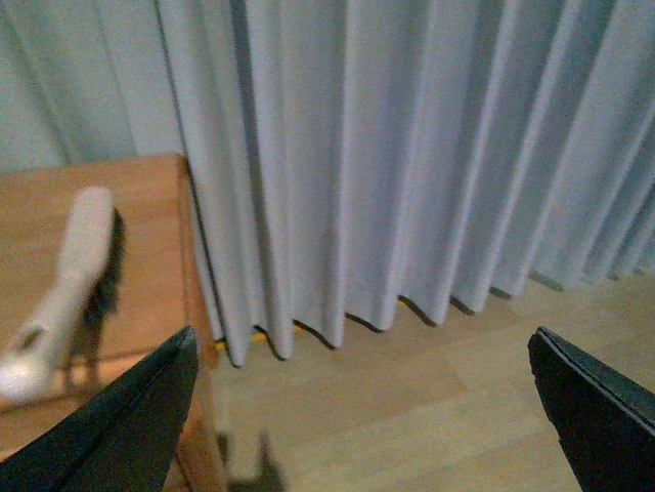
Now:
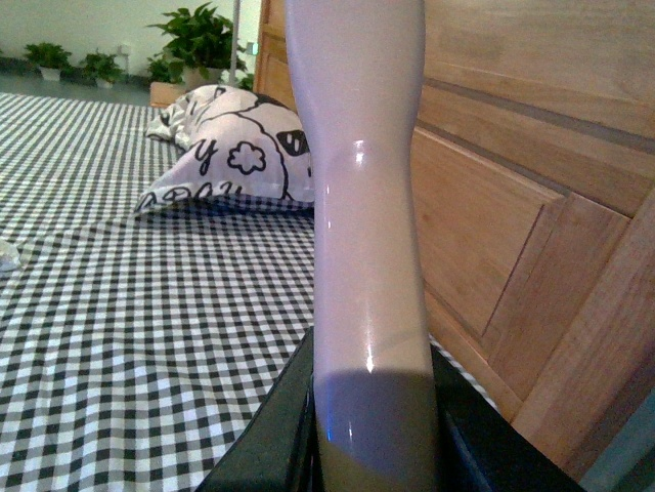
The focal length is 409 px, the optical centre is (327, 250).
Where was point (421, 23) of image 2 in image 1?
moved
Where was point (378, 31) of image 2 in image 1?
moved
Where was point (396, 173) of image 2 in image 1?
moved
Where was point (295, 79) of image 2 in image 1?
moved
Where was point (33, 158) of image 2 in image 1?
out of view
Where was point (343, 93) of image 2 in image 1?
moved
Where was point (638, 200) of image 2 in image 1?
out of view
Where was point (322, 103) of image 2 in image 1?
moved
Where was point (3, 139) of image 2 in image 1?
out of view
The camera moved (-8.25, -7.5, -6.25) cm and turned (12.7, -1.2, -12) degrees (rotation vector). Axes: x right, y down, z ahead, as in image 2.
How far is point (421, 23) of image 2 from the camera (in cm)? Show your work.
In image 1: it moved, so can't triangulate
Depth ≈ 11.1 cm
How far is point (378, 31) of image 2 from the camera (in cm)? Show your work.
In image 1: it moved, so can't triangulate
Depth ≈ 10.3 cm
